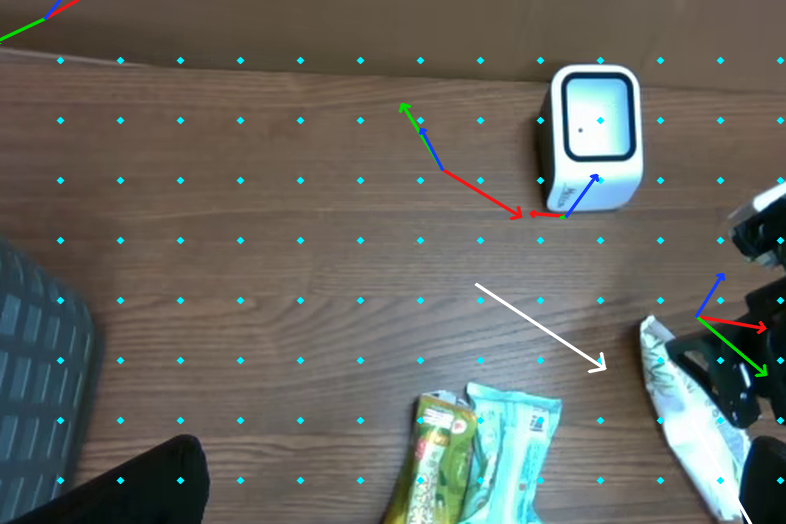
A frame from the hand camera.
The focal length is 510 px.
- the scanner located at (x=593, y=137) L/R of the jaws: right
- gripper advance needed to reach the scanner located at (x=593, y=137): 16.8 inches
